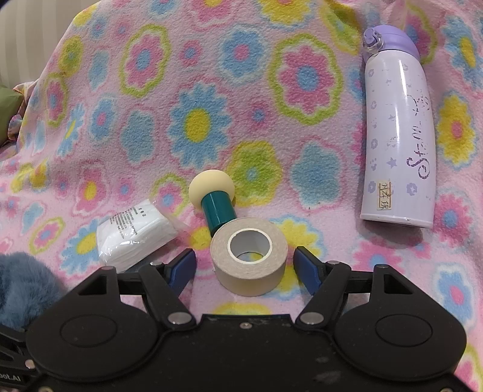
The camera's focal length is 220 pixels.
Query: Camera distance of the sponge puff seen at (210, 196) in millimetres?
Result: 167
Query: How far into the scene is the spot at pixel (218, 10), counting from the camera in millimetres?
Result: 156
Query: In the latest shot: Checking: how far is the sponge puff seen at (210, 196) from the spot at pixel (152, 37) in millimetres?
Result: 182
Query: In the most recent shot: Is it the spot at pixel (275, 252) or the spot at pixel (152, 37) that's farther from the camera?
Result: spot at pixel (152, 37)
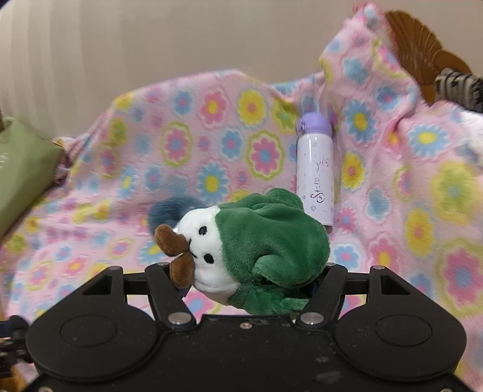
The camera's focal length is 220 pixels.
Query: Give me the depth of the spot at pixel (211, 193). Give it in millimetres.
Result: 401
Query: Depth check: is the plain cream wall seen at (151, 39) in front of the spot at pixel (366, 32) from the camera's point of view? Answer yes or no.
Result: No.
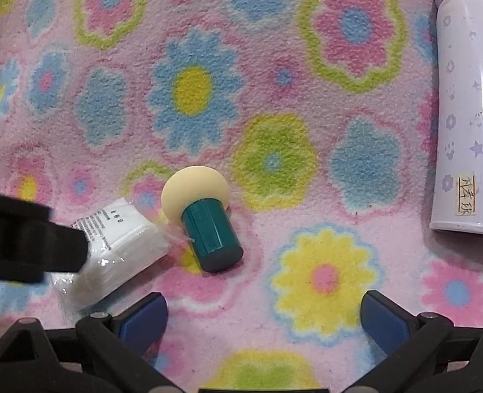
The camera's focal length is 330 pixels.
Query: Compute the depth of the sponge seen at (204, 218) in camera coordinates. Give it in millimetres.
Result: 166
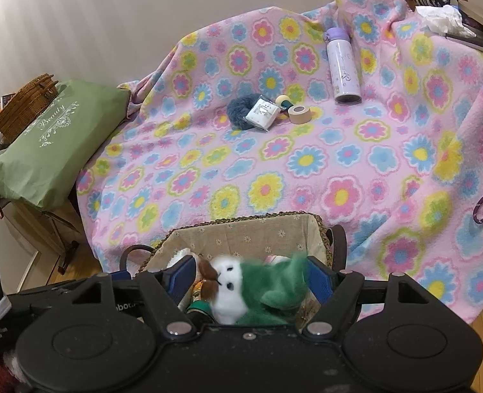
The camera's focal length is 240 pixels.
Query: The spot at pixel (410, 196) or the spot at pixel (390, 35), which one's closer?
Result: spot at pixel (410, 196)
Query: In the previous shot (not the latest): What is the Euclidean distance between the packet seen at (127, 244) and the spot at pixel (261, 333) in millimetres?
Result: 74
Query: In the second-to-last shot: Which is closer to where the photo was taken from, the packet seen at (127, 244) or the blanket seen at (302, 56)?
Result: packet
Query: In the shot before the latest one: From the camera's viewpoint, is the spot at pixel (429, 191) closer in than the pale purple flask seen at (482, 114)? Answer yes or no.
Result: No.
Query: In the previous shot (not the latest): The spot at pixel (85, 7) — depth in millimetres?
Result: 199
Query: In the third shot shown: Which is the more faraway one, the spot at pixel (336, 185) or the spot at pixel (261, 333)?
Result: spot at pixel (336, 185)
